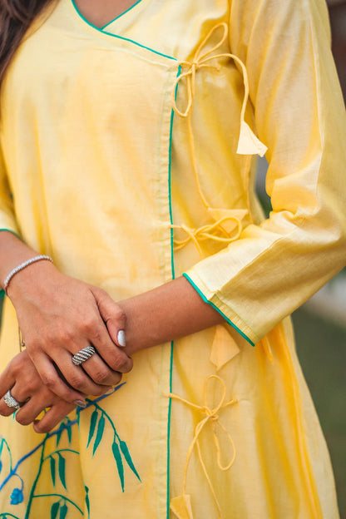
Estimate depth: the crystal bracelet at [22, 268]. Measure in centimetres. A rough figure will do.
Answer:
97 centimetres
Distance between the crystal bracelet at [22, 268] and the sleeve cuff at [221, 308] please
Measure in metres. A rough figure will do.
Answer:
0.24 metres
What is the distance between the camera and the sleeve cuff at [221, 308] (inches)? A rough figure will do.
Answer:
36 inches
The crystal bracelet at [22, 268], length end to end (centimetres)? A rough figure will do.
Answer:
6 centimetres
